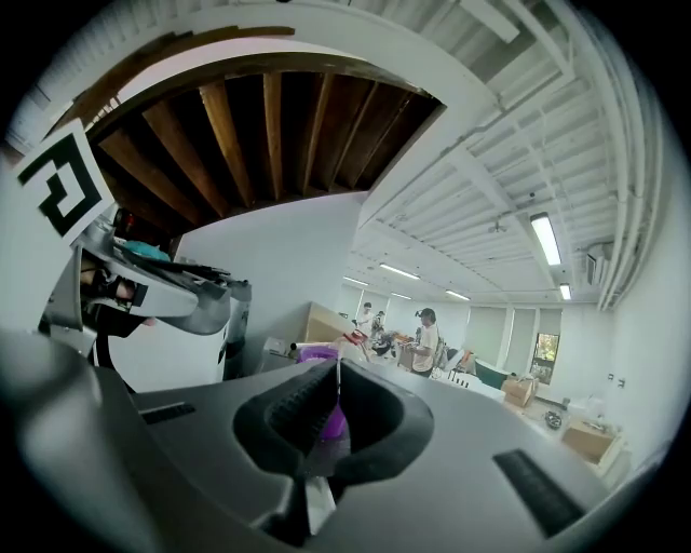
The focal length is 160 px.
<question>Distance from camera to point (385, 231) minus distance to point (403, 158): what is it, in feet? Use a full sentence.</question>
<answer>Relative to point (403, 158), point (385, 231) is further back by 4.9 ft.</answer>
<question>Is point (314, 176) nearer the camera than point (375, 248), or is it the reverse? Use a full sentence.</question>
<answer>Of point (314, 176) and point (375, 248), nearest the camera position is point (314, 176).</answer>
<question>Is it point (321, 164) or point (365, 134) that's farther from the camera? Use a full sentence.</question>
<answer>For point (321, 164) versus point (365, 134), the deeper object is point (321, 164).</answer>
<question>Is point (420, 237) in excess of 4 ft from the lens? Answer yes or no.</question>
<answer>Yes.</answer>
<question>Distance, point (365, 134) to point (314, 176), in feet? Use a full sentence.</question>
<answer>The actual distance between point (365, 134) and point (314, 176) is close to 2.0 ft.</answer>
